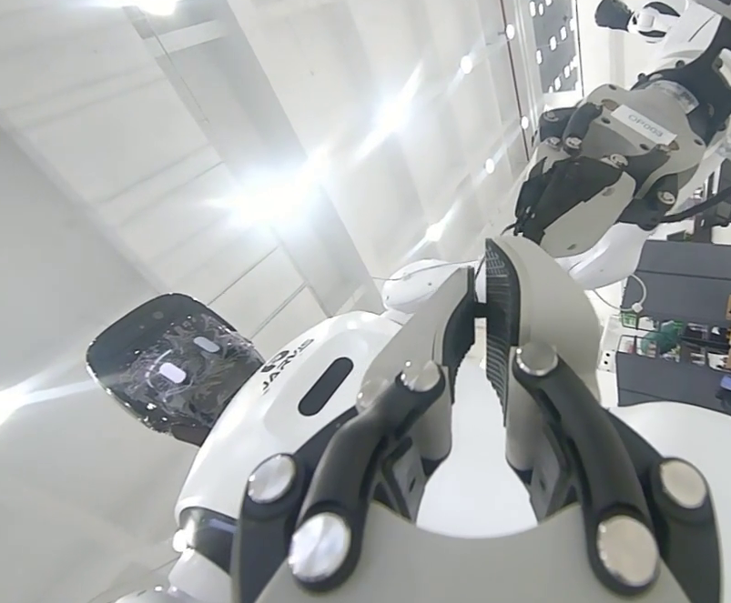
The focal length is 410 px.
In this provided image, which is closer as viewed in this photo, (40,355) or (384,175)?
(40,355)

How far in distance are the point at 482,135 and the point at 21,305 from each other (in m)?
6.068

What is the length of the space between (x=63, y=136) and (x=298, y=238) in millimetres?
1953

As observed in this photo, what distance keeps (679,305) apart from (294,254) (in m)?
4.062

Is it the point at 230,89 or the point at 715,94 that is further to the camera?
the point at 230,89

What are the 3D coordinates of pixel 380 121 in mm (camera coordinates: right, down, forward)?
(219, -2240, 4947)

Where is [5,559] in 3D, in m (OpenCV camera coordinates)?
(-1.996, 1.480, 3.244)

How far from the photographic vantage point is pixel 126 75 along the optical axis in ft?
10.154

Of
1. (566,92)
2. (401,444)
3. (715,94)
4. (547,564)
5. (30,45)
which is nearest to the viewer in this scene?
(547,564)

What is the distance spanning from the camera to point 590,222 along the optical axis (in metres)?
0.202

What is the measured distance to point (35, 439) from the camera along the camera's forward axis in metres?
3.242

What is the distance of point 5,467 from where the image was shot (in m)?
3.138

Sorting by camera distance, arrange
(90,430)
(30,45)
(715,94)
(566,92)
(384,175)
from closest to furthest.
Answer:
(715,94) → (30,45) → (90,430) → (384,175) → (566,92)

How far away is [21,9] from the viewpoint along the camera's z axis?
2.606m

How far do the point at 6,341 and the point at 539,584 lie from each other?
142.15 inches

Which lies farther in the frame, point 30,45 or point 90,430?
point 90,430

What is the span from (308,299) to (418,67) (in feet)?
11.283

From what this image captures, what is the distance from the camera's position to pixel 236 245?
3920 mm

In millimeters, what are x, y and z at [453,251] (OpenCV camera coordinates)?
(1526, -859, 6678)

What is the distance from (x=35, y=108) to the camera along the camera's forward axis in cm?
280.9

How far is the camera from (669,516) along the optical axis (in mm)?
66

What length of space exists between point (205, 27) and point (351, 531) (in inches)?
169.04

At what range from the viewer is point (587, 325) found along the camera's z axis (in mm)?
99
